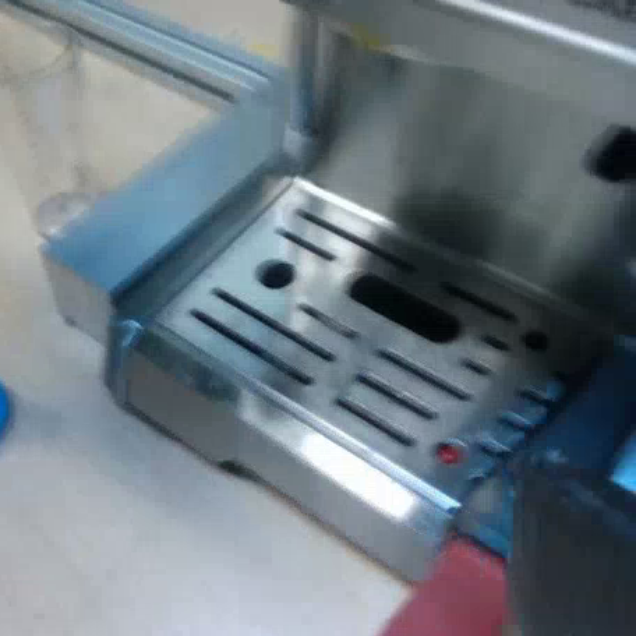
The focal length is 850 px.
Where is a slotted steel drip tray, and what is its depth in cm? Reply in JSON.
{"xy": [427, 366], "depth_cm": 35.3}
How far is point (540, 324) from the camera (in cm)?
36.2
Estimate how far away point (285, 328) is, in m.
0.37
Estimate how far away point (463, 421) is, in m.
0.34
